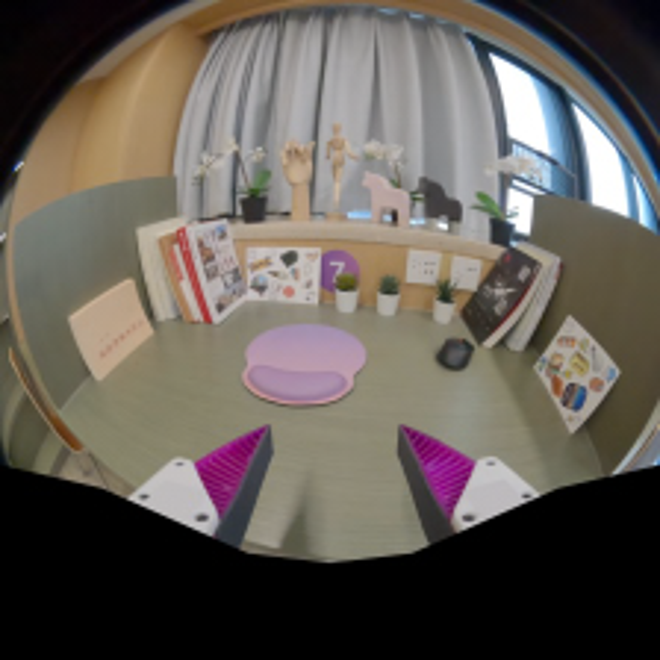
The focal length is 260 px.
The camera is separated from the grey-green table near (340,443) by 312 millimetres.
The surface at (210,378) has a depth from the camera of 413 millimetres.
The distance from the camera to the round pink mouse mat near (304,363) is 457 millimetres.
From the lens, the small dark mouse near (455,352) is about 446 millimetres away.
